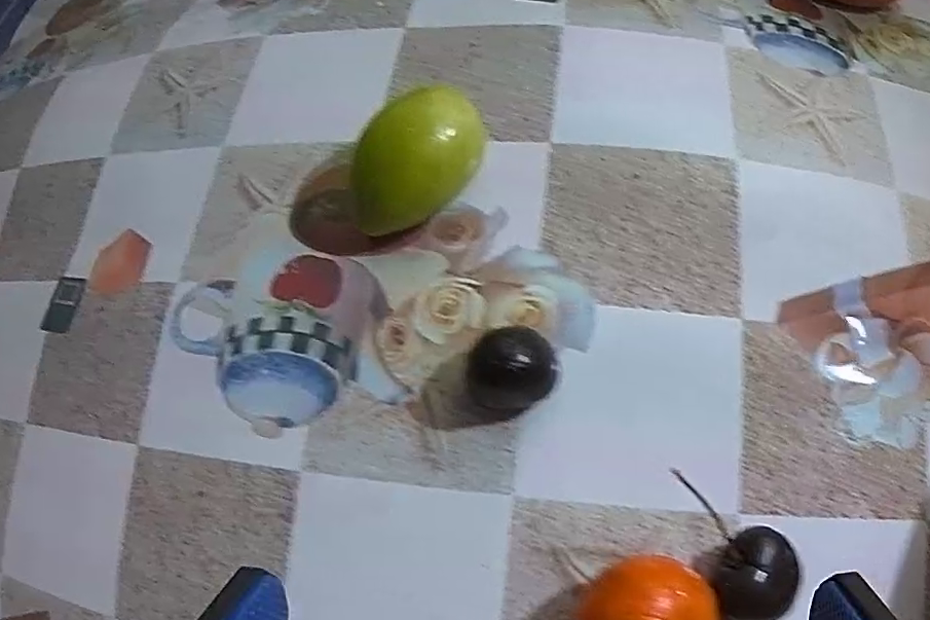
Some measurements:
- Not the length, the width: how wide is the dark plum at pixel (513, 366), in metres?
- 0.03 m
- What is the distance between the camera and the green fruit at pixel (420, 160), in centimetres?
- 18 cm
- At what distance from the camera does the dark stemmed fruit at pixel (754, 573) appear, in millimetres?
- 155 mm
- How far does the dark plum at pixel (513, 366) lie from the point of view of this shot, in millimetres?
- 171 mm
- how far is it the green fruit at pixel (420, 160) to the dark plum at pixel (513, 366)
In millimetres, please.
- 70 mm
